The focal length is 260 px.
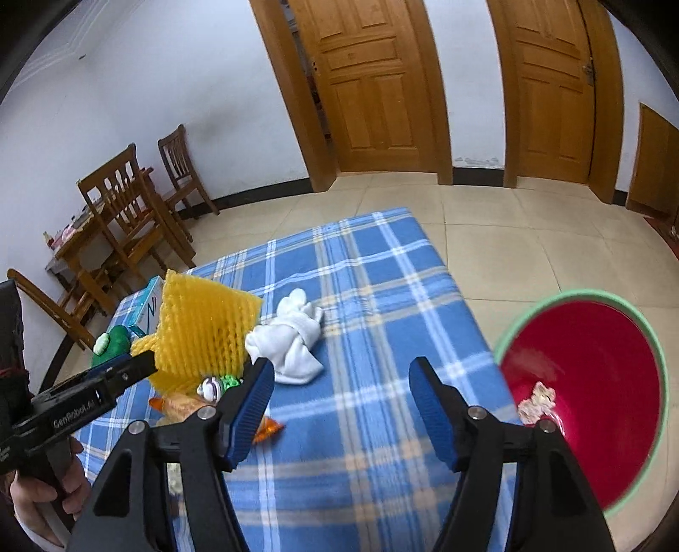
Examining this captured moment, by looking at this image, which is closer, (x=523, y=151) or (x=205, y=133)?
(x=523, y=151)

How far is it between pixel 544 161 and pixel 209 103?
8.149 ft

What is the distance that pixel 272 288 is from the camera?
293mm

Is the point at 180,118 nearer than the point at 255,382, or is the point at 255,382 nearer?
the point at 255,382

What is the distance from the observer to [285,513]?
12.9 cm

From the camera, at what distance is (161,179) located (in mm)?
1963

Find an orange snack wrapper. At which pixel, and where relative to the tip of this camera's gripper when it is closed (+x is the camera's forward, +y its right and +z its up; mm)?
[178,404], offset (29, -124, -46)

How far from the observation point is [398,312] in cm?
22.5

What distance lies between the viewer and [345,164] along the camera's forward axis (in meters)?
1.892

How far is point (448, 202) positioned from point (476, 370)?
141.2 centimetres

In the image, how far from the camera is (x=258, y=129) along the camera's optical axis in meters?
1.512

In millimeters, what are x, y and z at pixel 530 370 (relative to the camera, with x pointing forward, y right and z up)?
(298, 280, -112)

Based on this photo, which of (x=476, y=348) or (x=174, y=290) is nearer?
(x=174, y=290)

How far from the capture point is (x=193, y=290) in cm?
16.6

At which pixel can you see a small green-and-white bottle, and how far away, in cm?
(217, 384), 17.5 cm

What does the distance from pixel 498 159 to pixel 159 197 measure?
216.3 cm

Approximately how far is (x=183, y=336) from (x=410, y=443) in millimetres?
177

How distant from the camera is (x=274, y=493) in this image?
5.56 inches

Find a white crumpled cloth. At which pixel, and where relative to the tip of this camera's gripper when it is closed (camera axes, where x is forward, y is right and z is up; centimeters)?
(293, 336), offset (6.5, -3.7, 0.6)

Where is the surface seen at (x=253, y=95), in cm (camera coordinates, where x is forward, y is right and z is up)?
(130.3, -58.6, 134.2)
